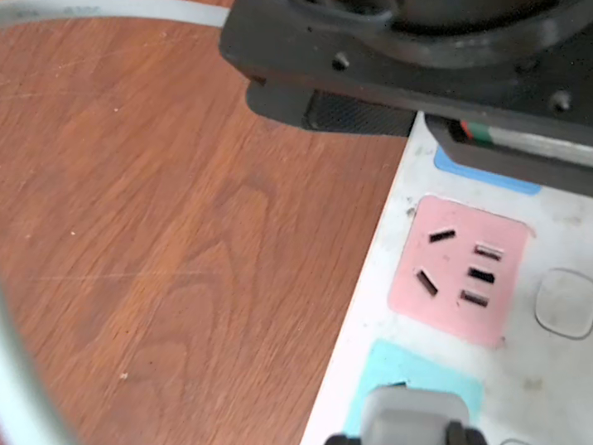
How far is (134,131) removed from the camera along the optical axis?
9.75 inches

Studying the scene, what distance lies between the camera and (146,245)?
23.2 centimetres

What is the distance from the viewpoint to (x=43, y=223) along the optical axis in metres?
0.253

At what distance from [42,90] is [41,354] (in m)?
0.107

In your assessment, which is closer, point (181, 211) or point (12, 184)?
point (181, 211)

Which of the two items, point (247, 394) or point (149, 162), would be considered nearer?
point (247, 394)

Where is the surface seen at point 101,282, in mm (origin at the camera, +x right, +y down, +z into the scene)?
(-70, 19, 235)

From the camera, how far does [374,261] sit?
7.25 inches

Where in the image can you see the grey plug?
[409, 423]

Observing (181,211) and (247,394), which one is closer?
(247,394)

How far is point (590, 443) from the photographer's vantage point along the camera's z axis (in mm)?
148

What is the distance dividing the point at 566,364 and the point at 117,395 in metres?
0.154

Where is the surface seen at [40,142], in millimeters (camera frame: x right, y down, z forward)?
(-105, -34, 264)

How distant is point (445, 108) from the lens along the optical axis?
0.265 feet

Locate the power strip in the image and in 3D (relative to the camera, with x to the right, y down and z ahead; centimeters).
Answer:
(585, 393), at (8.2, 4.5, 15.0)

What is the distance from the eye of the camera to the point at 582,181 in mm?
84

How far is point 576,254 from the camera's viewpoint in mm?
158

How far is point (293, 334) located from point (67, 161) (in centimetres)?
12.3

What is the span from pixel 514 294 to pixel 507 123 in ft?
0.320
